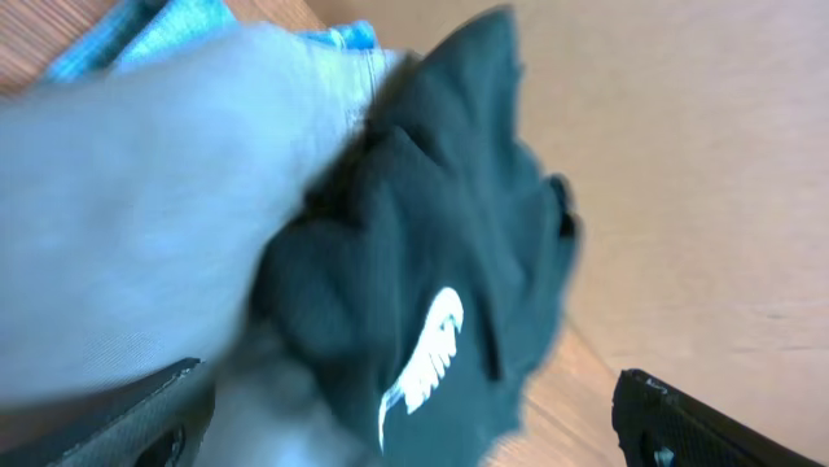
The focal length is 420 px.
I'm teleoperating. How do I nudge the gripper in its own frame to get to the garment near (416, 270), in centimetres?
Answer: right by 0.1 cm, up by 0.5 cm, forward by 4.1 cm
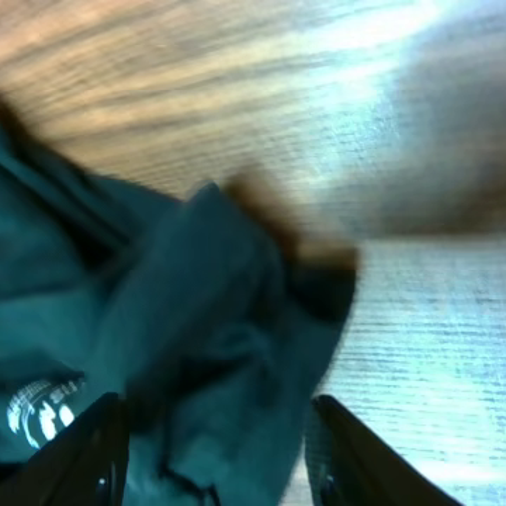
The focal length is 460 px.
I'm teleoperating. How do I nudge the gripper in its own frame to get to the garment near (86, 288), in centimetres?
Answer: left by 3.7 cm, up by 0.6 cm, forward by 4.4 cm
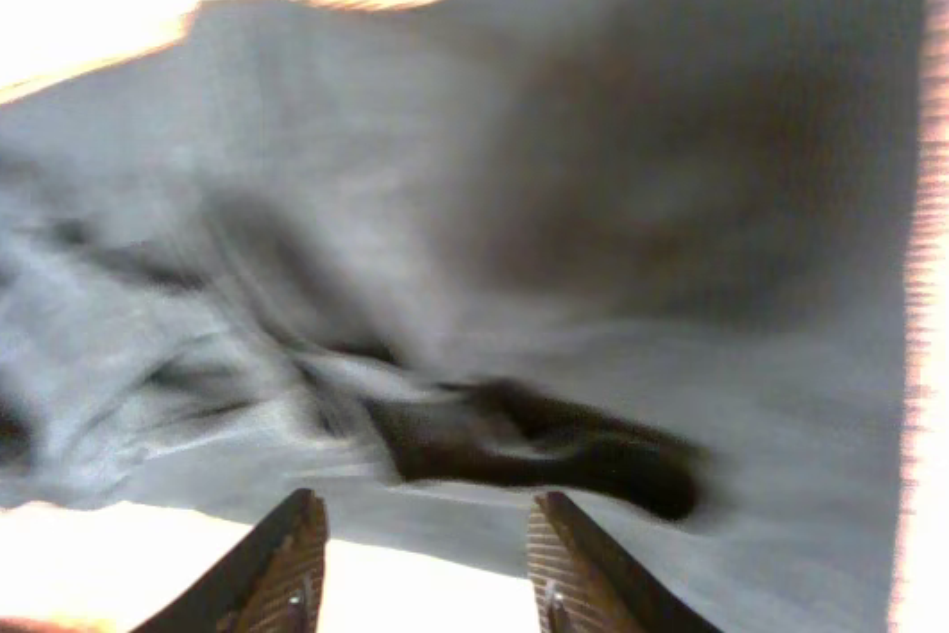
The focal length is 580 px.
I'm teleoperating. How do I nudge the gripper in its own frame to get to the garment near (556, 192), in centimetres?
Answer: right by 3.1 cm, up by 3.9 cm, forward by 6.6 cm
